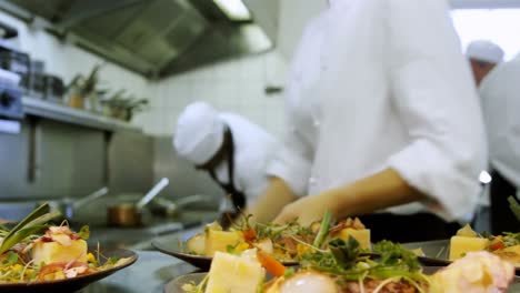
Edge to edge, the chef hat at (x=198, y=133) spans 21.0 cm.
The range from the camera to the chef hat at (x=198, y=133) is 275.7 cm.
